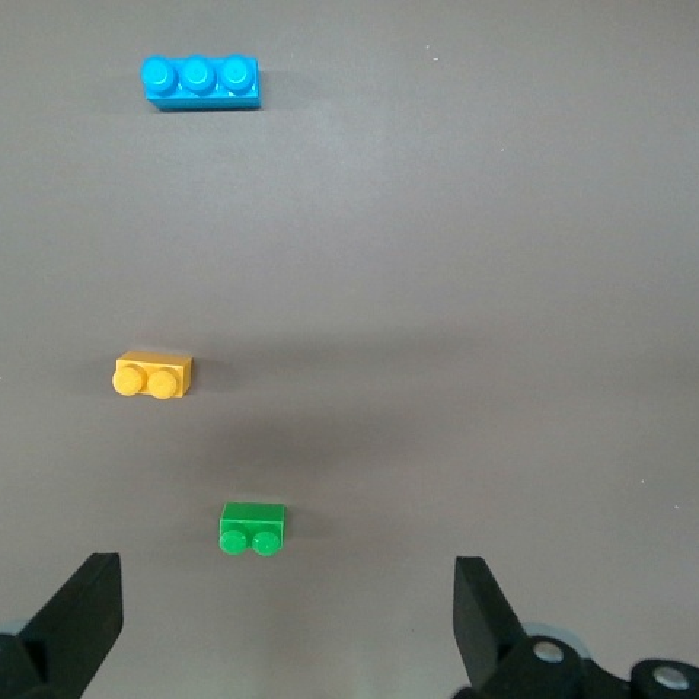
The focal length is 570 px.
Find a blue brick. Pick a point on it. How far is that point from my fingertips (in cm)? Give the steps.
Where the fingertips would meet: pixel (290, 569), depth ≈ 16.4 cm
Blue brick: pixel (197, 80), depth ≈ 45.9 cm
Forward = object depth - fingertip depth = 45.9 - 16.4 = 29.5 cm
Right of the fingertips ≈ -9.5 cm
Down from the fingertips ≈ -28.7 cm
Total distance = √(forward² + right² + down²) = √(29.5² + (-9.5)² + (-28.7)²) = 42.2 cm
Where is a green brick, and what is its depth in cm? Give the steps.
Location: (252, 524)
Edge pixels: (220, 527), (282, 530)
Size in the image = √((282 - 220)² + (530 - 527)²) = 62 px
Actual size ≈ 6.2 cm
Depth = focal length × actual size / size in the image = 570 × 6.2 / 62 = 57.0 cm
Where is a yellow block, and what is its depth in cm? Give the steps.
Location: (141, 372)
Edge pixels: (116, 372), (190, 378)
Size in the image = √((190 - 116)² + (378 - 372)²) = 74 px
Actual size ≈ 6.6 cm
Depth = focal length × actual size / size in the image = 570 × 6.6 / 74 = 50.8 cm
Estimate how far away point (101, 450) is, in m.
0.577
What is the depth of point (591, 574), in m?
0.634
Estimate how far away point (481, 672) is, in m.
0.122
